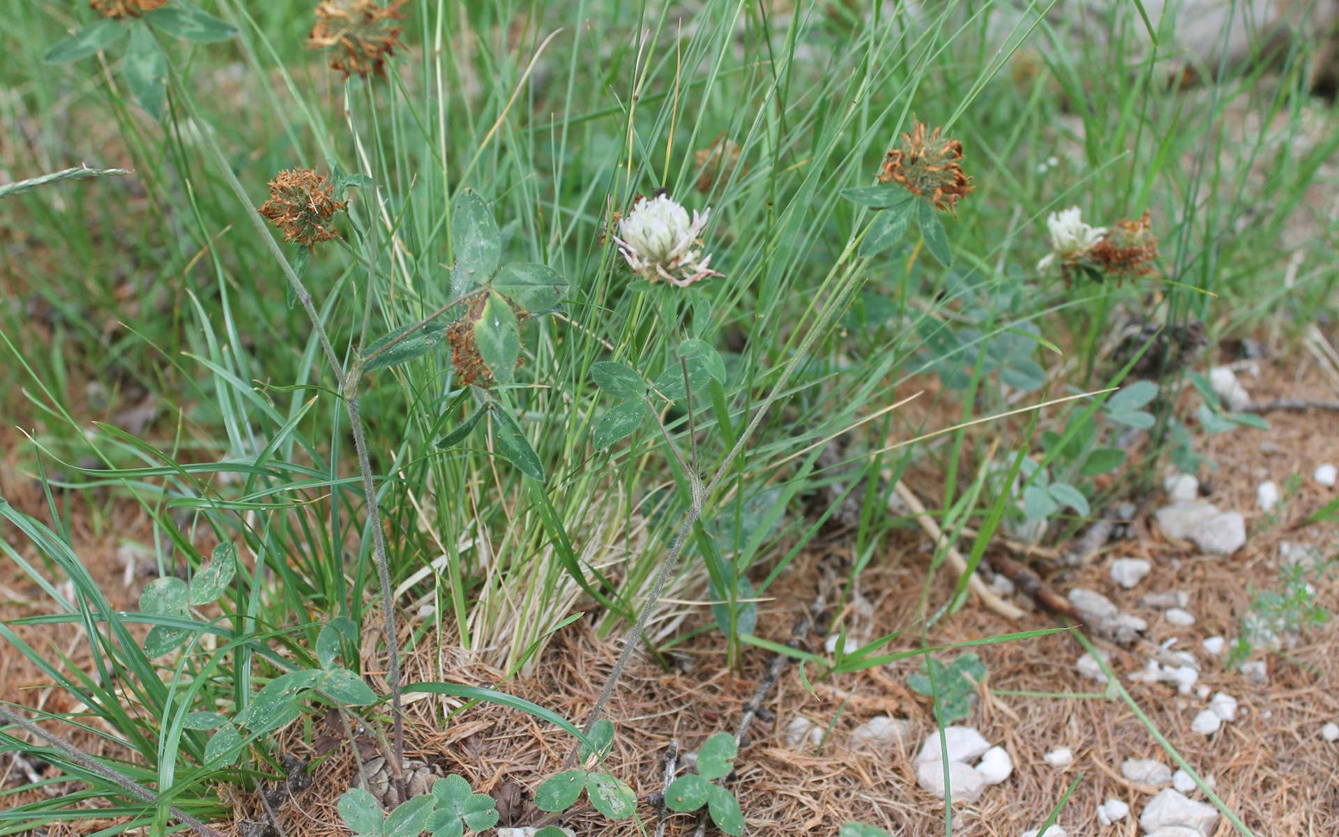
1. How wide does the hand have to open to take the white clover flower head at [664, 241]?
Roughly 0.027 m.
2. Teleop here, how wide is the leaf with pointed tip at [473, 243] so I can set the jaws?
I'd put it at 0.013 m.
3. Let me know the length of the white gravel stone at [1177, 813].
I'd guess 0.025 m.
4. distance the white clover flower head at [664, 241] and the white gravel stone at [1177, 813]
roughly 0.264 m
5. how far is it the leaf with pointed tip at [473, 243] to the small pebble at [954, 745]
It's about 0.249 m.
6. How long is the leaf with pointed tip at [473, 243] please?
Estimated 0.027 m.
